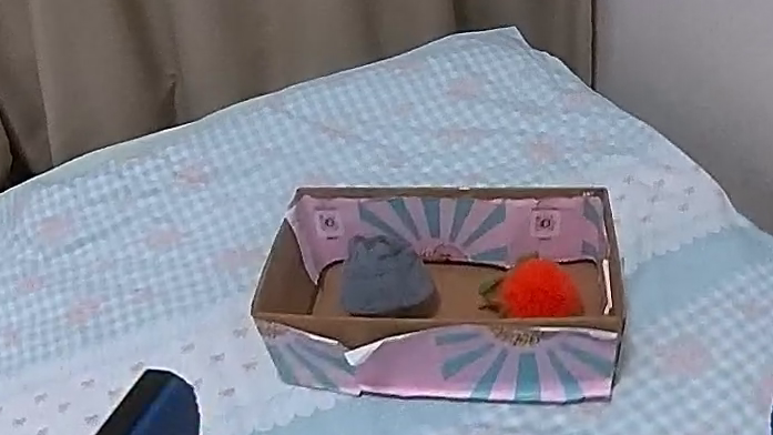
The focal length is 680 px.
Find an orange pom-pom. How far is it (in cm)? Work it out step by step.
Pixel: (537, 291)
Opposite edges: (490, 287), (578, 287)
Apparent size = 578 − 490 = 88 px
True size ≈ 7.9 cm
Depth = focal length × true size ÷ apparent size = 680 × 7.9 ÷ 88 = 61.0 cm
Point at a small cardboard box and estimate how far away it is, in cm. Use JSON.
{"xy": [469, 235], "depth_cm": 67.2}
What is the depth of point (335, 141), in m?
0.862
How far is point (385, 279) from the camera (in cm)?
60.3
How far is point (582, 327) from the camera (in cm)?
51.6
